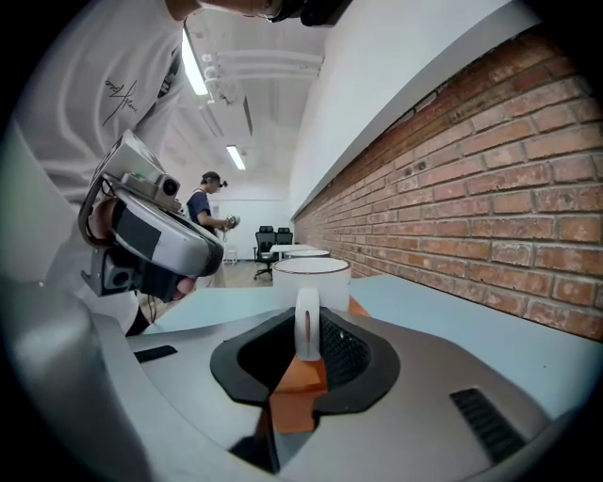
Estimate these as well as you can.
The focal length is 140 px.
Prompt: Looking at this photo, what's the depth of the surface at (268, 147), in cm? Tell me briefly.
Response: The distance from the camera to the surface at (268, 147) is 302.5 cm.

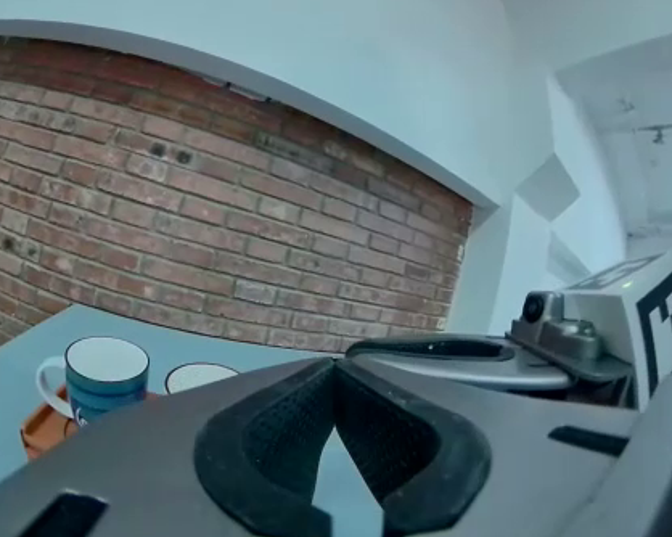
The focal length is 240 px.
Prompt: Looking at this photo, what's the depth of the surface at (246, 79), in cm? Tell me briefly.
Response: The distance from the camera to the surface at (246, 79) is 46.3 cm.

